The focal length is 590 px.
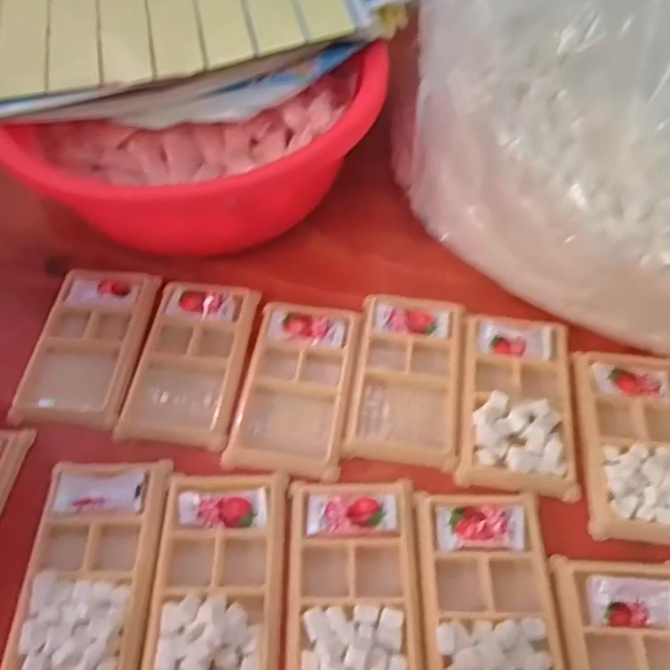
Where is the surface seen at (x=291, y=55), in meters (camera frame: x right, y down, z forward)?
(-0.033, -0.216, 0.456)

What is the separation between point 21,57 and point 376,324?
0.341m

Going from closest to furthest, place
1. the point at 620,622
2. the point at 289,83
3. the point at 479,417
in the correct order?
1. the point at 620,622
2. the point at 479,417
3. the point at 289,83

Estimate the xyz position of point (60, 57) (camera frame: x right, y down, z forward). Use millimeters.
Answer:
(-211, -214, 454)

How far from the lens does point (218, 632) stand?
12.72 inches

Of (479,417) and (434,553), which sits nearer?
(434,553)

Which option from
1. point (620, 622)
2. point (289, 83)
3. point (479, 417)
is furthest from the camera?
point (289, 83)

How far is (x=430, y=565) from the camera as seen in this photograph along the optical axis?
0.359 meters

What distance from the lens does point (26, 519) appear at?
37.8 centimetres

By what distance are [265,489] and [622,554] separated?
23.0 cm

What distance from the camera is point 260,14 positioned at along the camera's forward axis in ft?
1.544

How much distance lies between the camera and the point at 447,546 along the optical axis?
0.365 metres

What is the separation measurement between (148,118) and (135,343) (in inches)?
6.84

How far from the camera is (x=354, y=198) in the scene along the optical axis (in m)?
0.544

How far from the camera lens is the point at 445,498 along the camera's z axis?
379mm

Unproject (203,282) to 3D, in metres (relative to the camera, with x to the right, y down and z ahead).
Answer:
(-0.107, -0.043, 0.482)

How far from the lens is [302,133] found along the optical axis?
0.478 meters

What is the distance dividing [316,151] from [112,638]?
1.102ft

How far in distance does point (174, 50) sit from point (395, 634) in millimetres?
441

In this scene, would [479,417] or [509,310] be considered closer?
[479,417]

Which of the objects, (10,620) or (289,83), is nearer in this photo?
(10,620)

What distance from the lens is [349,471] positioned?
15.88 inches

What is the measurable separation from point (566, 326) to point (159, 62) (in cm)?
37.6
